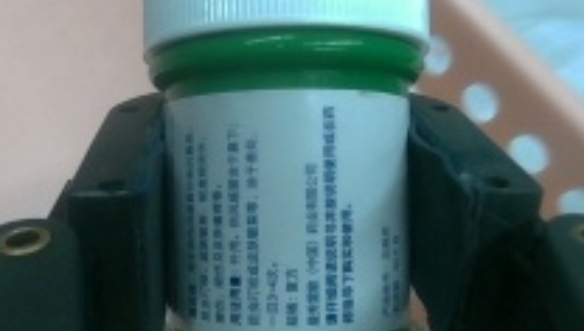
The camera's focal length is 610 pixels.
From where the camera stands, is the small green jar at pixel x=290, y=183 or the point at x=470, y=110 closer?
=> Should be the small green jar at pixel x=290, y=183.
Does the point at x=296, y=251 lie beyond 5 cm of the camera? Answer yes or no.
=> yes
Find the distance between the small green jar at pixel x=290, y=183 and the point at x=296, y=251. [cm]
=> ~1.0 cm
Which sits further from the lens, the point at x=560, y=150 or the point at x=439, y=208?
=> The point at x=560, y=150.
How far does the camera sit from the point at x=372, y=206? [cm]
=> I'd say 9.1 cm.
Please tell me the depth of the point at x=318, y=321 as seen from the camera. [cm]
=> Depth: 8.6 cm.
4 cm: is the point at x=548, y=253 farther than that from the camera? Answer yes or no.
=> yes
